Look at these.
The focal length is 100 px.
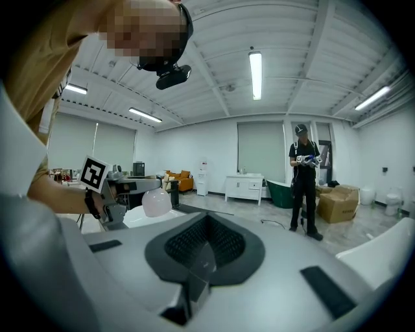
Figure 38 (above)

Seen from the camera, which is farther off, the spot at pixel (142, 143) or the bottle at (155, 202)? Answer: the spot at pixel (142, 143)
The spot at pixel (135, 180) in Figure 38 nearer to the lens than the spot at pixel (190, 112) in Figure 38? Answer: yes
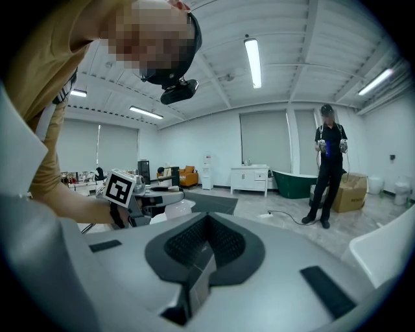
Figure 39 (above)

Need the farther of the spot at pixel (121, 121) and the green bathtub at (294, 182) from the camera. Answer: the spot at pixel (121, 121)
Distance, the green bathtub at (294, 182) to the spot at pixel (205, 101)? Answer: approximately 3.27m
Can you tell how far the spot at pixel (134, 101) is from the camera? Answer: approximately 2.31m
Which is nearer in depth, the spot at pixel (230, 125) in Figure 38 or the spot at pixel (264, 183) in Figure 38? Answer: the spot at pixel (264, 183) in Figure 38
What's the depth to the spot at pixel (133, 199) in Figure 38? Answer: approximately 0.22m
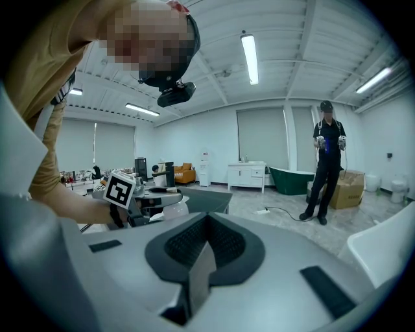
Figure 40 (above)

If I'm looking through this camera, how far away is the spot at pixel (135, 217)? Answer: approximately 0.19m
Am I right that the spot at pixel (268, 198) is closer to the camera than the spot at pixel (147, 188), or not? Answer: no
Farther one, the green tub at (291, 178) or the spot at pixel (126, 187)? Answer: the green tub at (291, 178)
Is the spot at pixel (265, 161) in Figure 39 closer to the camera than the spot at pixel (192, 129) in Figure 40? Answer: yes
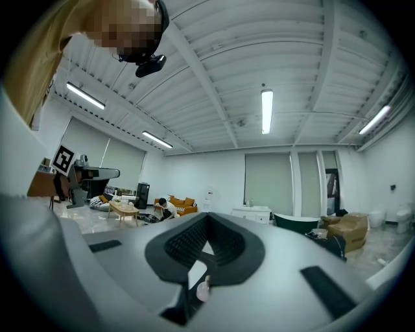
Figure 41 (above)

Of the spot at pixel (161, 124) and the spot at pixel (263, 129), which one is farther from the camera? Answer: the spot at pixel (161, 124)
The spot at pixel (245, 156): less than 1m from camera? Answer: no
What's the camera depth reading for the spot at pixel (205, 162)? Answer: approximately 3.78m
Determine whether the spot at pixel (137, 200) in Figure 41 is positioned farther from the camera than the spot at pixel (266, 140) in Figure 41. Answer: yes
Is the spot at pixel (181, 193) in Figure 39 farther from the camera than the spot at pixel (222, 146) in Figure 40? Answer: no
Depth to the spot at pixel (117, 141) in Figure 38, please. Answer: approximately 3.17m
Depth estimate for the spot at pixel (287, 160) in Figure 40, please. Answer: approximately 2.42m
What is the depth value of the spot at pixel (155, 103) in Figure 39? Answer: approximately 2.45m
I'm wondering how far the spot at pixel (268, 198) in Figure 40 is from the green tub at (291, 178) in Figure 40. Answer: approximately 0.72m
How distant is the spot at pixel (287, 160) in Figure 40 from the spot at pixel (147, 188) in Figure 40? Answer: approximately 3.38m
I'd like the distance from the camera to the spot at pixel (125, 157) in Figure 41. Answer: approximately 3.42m
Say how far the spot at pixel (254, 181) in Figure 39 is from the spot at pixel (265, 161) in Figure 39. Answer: approximately 0.85m
